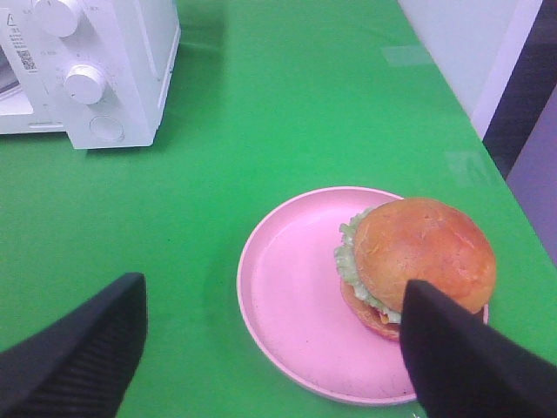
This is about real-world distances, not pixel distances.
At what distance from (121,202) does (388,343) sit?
30.9 centimetres

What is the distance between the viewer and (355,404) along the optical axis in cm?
32.4

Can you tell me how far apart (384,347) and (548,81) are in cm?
125.4

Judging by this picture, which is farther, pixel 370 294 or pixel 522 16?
pixel 522 16

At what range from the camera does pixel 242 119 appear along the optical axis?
57.1cm

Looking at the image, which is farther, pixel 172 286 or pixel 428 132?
pixel 428 132

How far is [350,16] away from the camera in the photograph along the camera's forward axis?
0.75m

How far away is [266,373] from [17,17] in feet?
1.25

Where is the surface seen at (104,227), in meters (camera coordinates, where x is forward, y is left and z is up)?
(0.454, 0.181, -0.036)

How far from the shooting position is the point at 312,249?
427mm

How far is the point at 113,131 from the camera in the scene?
1.620 feet

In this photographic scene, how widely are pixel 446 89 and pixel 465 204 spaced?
212mm

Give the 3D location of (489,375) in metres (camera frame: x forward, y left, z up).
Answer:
(0.081, -0.039, -0.034)

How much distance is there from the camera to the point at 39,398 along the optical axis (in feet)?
0.21

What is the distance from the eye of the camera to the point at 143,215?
1.525ft

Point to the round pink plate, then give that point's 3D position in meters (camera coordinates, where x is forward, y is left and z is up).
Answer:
(287, 300), at (0.391, -0.008, -0.097)

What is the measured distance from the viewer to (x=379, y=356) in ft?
1.17

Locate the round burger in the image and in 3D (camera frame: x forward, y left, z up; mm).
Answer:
[417,262], at (310, -98, -49)

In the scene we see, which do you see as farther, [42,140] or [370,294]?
[42,140]
